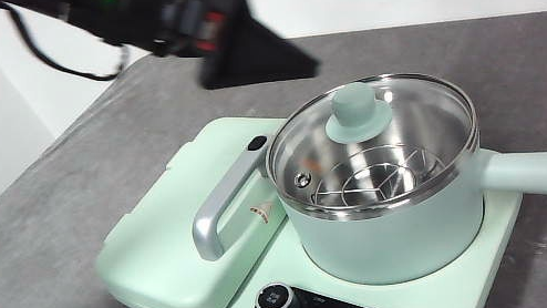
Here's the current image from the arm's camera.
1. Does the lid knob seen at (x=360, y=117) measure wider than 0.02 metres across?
Yep
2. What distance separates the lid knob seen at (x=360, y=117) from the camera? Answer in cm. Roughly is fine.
About 37 centimetres.
